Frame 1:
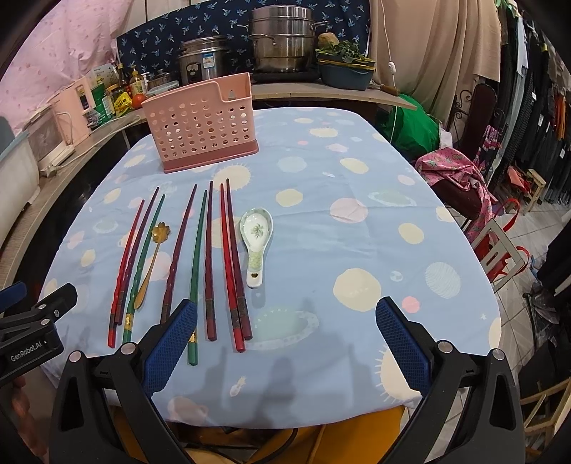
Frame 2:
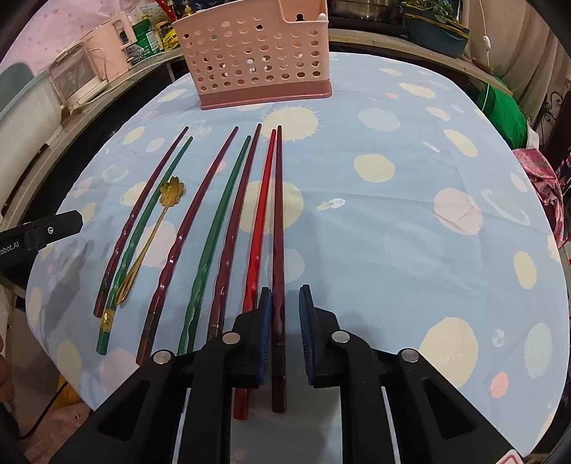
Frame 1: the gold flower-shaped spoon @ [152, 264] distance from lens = 0.23 m.
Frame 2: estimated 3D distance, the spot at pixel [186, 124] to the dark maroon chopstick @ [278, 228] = 0.22 m.
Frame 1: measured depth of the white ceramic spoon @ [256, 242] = 0.23 m.
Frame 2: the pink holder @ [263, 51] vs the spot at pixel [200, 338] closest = The spot at pixel [200, 338].
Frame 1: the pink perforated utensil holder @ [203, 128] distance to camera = 0.32 m.
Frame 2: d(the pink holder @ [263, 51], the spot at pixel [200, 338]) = 0.29 m.
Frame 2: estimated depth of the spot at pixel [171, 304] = 0.13 m.
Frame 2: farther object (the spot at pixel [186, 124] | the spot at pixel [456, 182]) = The spot at pixel [186, 124].
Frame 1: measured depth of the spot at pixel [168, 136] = 0.31 m.
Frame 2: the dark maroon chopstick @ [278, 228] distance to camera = 0.15 m.
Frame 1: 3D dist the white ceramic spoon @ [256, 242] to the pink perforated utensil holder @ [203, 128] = 0.23 m.
